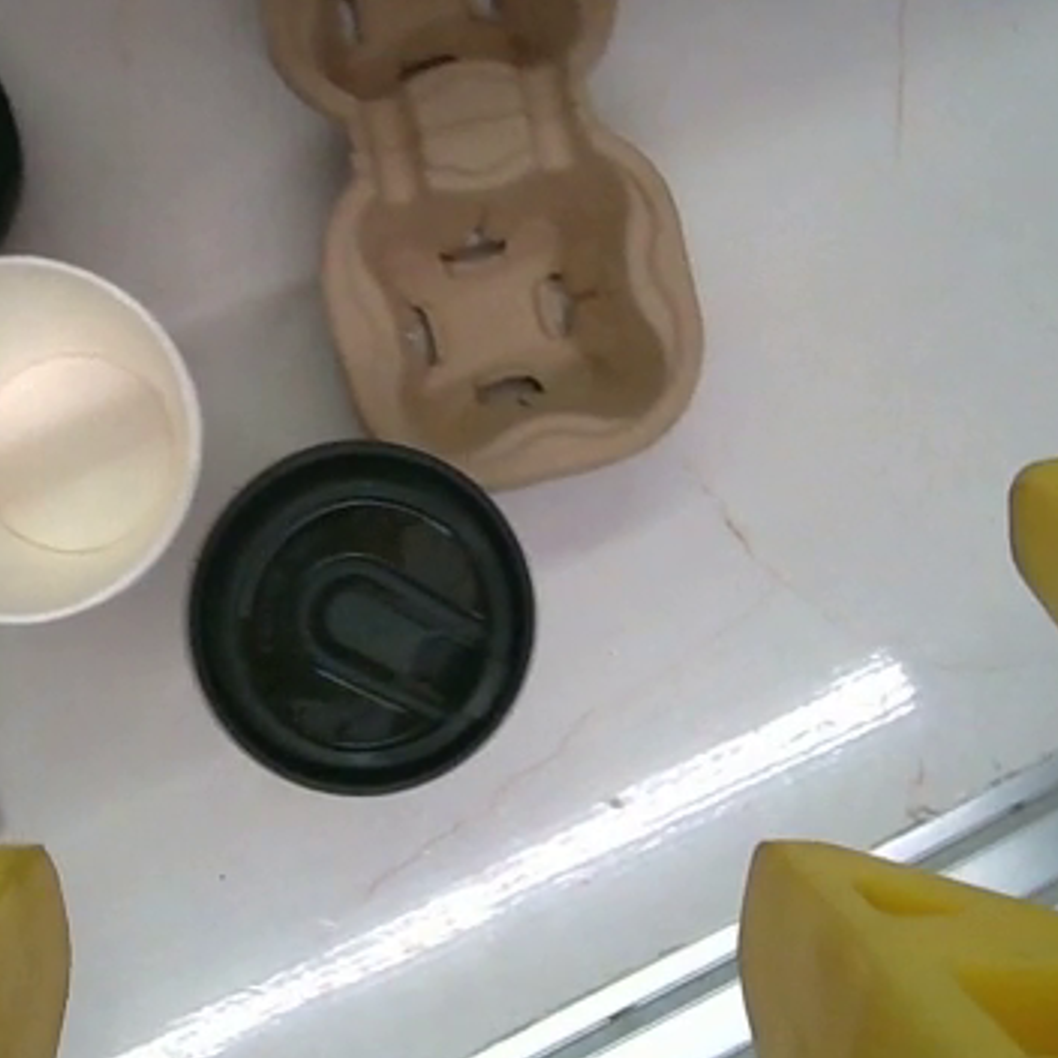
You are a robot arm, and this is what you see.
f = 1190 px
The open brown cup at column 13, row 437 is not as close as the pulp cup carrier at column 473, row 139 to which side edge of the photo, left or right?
right
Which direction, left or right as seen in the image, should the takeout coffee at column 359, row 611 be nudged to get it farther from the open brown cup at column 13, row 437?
right
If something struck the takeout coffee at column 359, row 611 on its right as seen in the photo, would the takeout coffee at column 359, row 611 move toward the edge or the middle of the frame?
the edge
